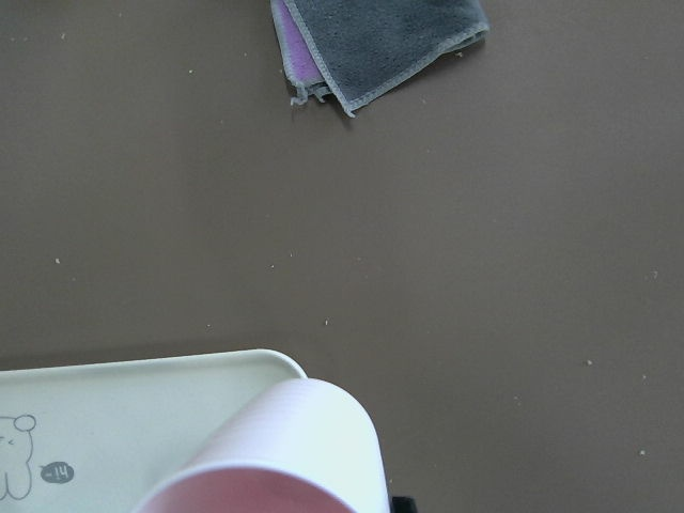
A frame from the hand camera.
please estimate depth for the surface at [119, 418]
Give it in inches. approx. 14.0 in
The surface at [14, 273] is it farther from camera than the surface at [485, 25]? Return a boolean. true
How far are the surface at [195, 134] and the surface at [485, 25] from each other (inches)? approx. 8.1 in
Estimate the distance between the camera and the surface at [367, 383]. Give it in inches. approx. 12.8 in
